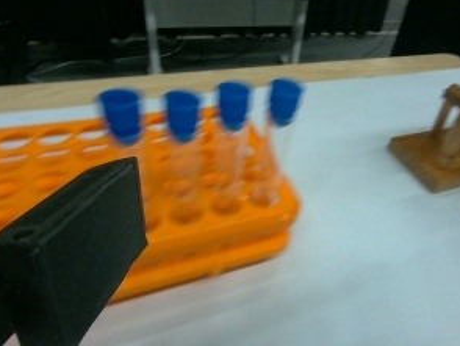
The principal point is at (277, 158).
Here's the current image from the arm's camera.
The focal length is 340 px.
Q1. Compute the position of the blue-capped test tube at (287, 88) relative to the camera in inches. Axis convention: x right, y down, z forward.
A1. 0.2, -1.3, 6.2

